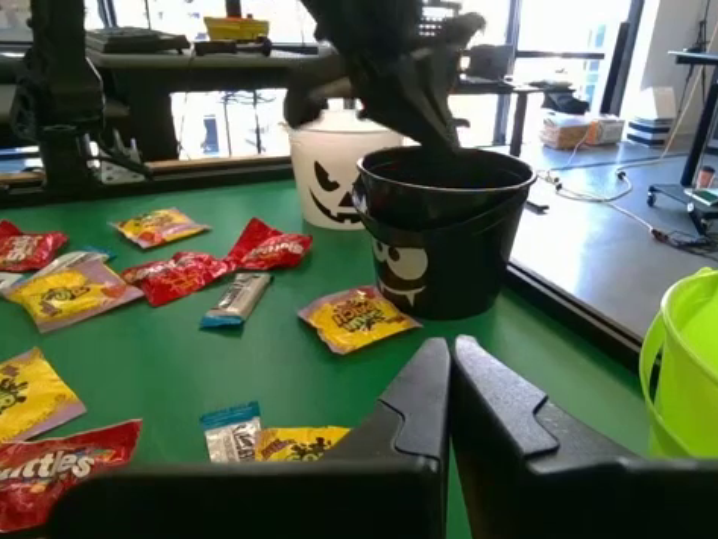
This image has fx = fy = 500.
Suppose the red squarish packet at (0, 501) is moved to where the red candy packet at (267, 249) now sits. Which way does it go in the image, left or right? -> right
If the camera moved only as far as the red squarish packet at (0, 501) is away, would it still fall short of the red candy packet at (267, 249)? -> yes
Scanning the photo from the right edge inward, does the red squarish packet at (0, 501) show up earlier than the red candy packet at (267, 249)? -> no
If the camera's far clipping plane were pulled steadily inward, which of the red squarish packet at (0, 501) or the red candy packet at (267, 249) would get clipped first? -> the red candy packet
